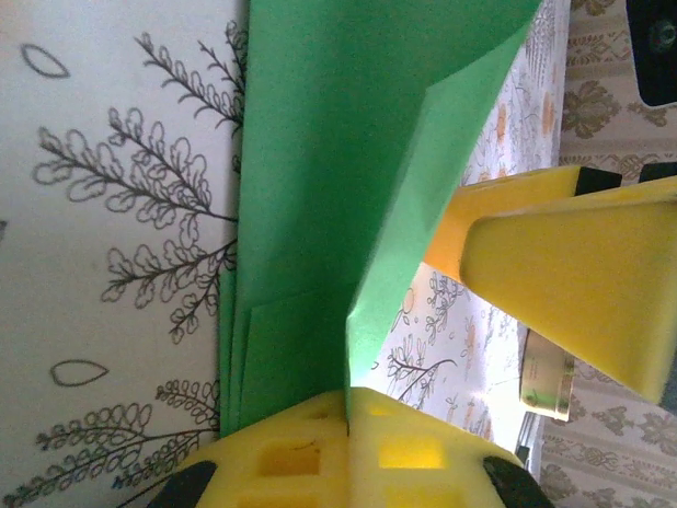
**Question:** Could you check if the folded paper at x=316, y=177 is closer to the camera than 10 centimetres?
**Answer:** yes

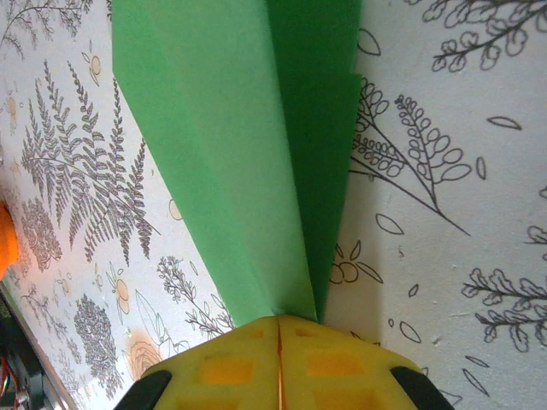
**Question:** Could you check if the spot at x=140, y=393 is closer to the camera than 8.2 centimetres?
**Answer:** yes

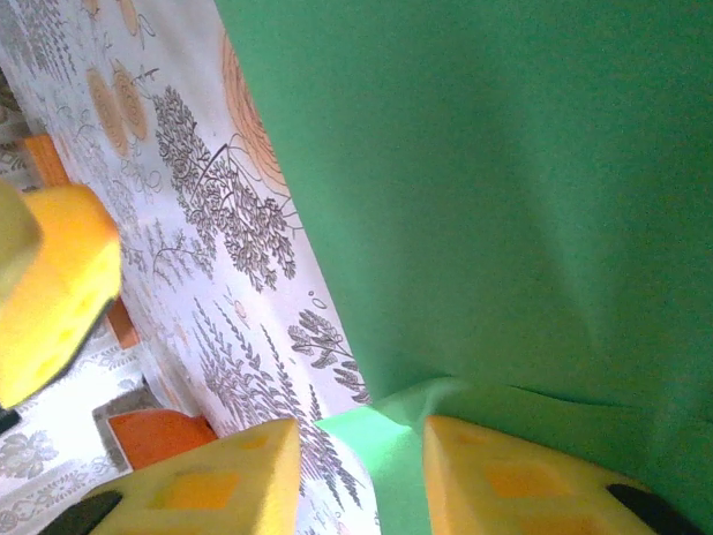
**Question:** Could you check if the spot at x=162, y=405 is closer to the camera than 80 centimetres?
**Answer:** yes

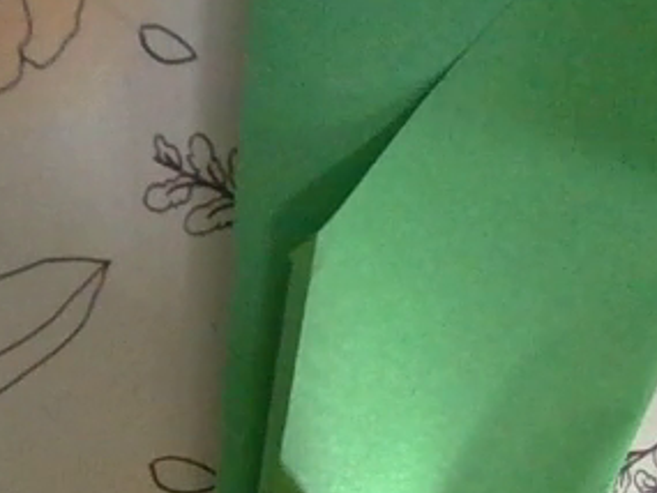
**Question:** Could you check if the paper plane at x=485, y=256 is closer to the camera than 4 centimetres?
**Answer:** no

